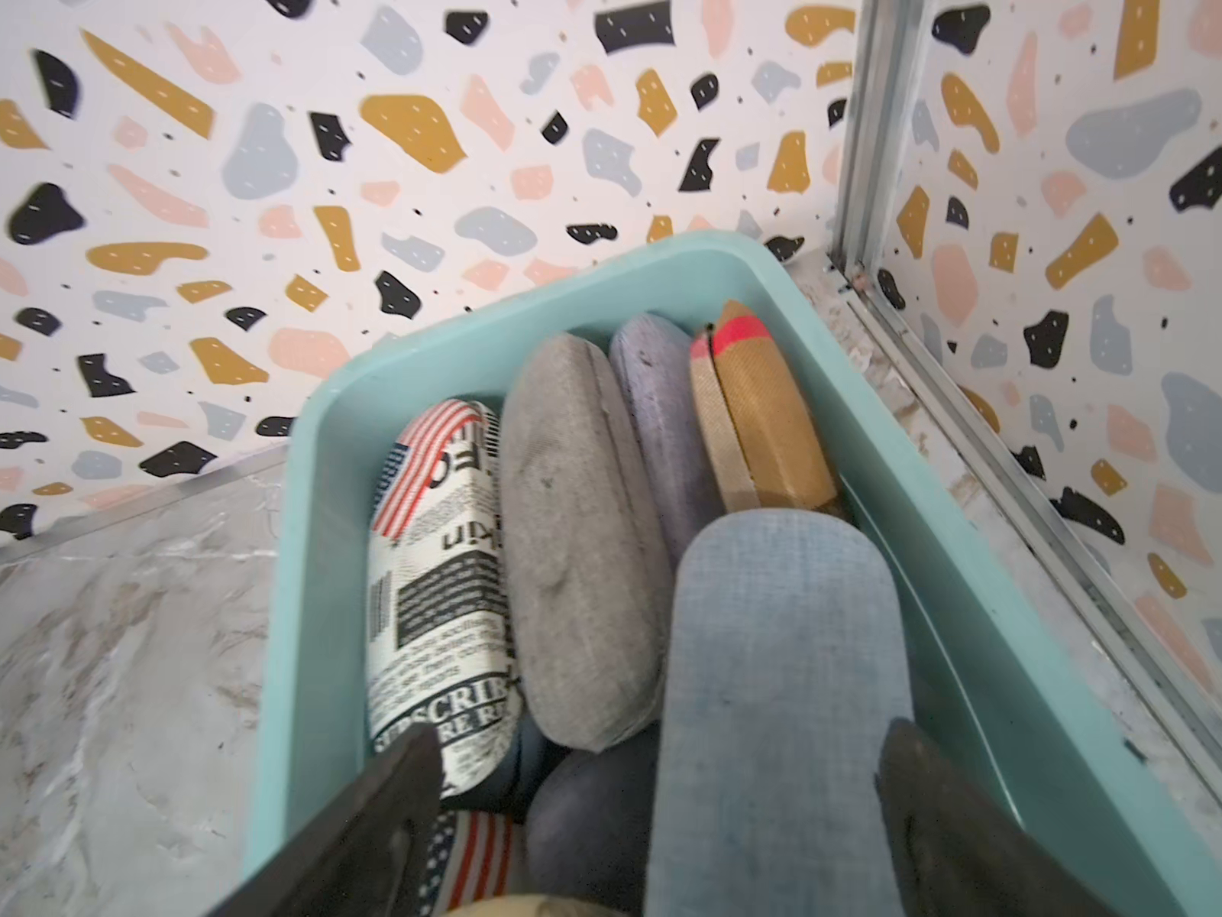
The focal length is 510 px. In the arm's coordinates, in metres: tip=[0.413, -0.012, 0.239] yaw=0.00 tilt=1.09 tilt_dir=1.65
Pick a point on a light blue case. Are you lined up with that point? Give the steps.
Light blue case: at (780, 674)
Spot straight below the gripper: (683, 768)
Offset right in the image ≈ 0.024 m
Offset up in the image ≈ 0.019 m
Image right, in the arm's axes = (cos(yaw), sin(yaw)) = (cos(0.00), sin(0.00)) = (1.000, 0.000)
Image up, in the arm's axes = (-sin(yaw), cos(yaw)) = (0.000, 1.000)
Move = offset right × image right + offset up × image up = 0.024 × (1.000, 0.000) + 0.019 × (0.000, 1.000) = (0.024, 0.019) m
Goal = tip + move = (0.413, -0.012) + (0.024, 0.019) = (0.437, 0.007) m
Length of the move = √(0.024² + 0.019²) = 0.031 m
Lined up (within 0.02 m)? 0.031 ≥ 0.02, so no
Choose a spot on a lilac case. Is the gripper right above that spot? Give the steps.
Lilac case: at (656, 396)
Spot straight below the gripper: (683, 768)
Offset right in the image ≈ -0.012 m
Offset up in the image ≈ 0.130 m
Image right, in the arm's axes = (cos(yaw), sin(yaw)) = (cos(0.00), sin(0.00)) = (1.000, 0.000)
Image up, in the arm's axes = (-sin(yaw), cos(yaw)) = (0.000, 1.000)
Move = offset right × image right + offset up × image up = -0.012 × (1.000, 0.000) + 0.130 × (0.000, 1.000) = (-0.012, 0.130) m
Goal = tip + move = (0.413, -0.012) + (-0.012, 0.130) = (0.401, 0.118) m
Length of the move = √((-0.012)² + 0.130²) = 0.131 m
Lined up (within 0.02 m)? 0.131 ≥ 0.02, so no
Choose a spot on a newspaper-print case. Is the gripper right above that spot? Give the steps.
Newspaper-print case: at (438, 587)
Spot straight below the gripper: (683, 768)
Offset right in the image ≈ -0.091 m
Offset up in the image ≈ 0.057 m
Image right, in the arm's axes = (cos(yaw), sin(yaw)) = (cos(0.00), sin(0.00)) = (1.000, 0.000)
Image up, in the arm's axes = (-sin(yaw), cos(yaw)) = (0.000, 1.000)
Move = offset right × image right + offset up × image up = -0.091 × (1.000, 0.000) + 0.057 × (0.000, 1.000) = (-0.091, 0.057) m
Goal = tip + move = (0.413, -0.012) + (-0.091, 0.057) = (0.322, 0.045) m
Length of the move = √((-0.091)² + 0.057²) = 0.107 m
Lined up (within 0.02 m)? 0.107 ≥ 0.02, so no
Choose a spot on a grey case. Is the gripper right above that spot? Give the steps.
Grey case: at (582, 557)
Spot straight below the gripper: (683, 768)
Offset right in the image ≈ -0.034 m
Offset up in the image ≈ 0.058 m
Image right, in the arm's axes = (cos(yaw), sin(yaw)) = (cos(0.00), sin(0.00)) = (1.000, 0.000)
Image up, in the arm's axes = (-sin(yaw), cos(yaw)) = (0.000, 1.000)
Move = offset right × image right + offset up × image up = -0.034 × (1.000, 0.000) + 0.058 × (0.000, 1.000) = (-0.034, 0.058) m
Goal = tip + move = (0.413, -0.012) + (-0.034, 0.058) = (0.379, 0.046) m
Length of the move = √((-0.034)² + 0.058²) = 0.067 m
Lined up (within 0.02 m)? 0.067 ≥ 0.02, so no
